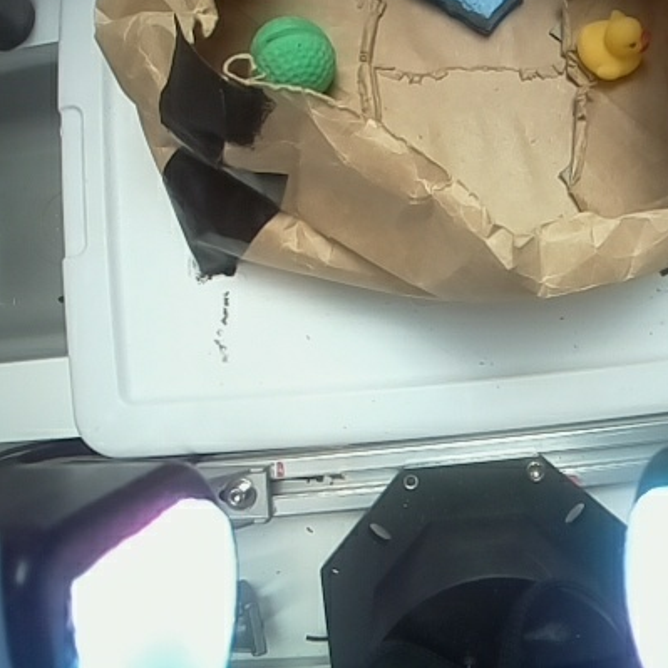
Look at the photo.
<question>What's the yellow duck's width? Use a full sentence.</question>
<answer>The physical width of the yellow duck comes out to 32 millimeters.</answer>
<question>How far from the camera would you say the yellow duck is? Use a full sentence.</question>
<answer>The distance between the lens and the yellow duck is 269 millimeters.</answer>
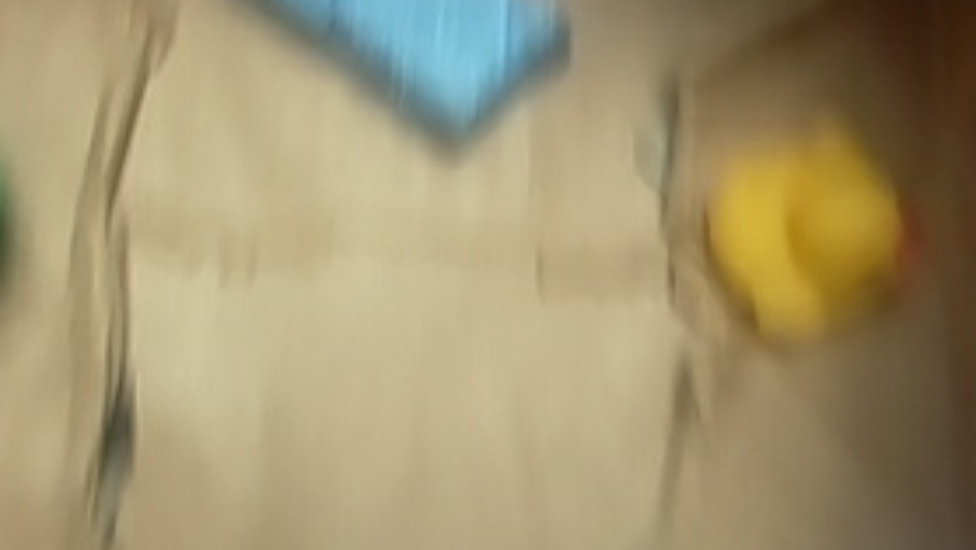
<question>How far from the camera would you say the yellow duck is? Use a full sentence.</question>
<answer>The distance between the lens and the yellow duck is 190 millimeters.</answer>
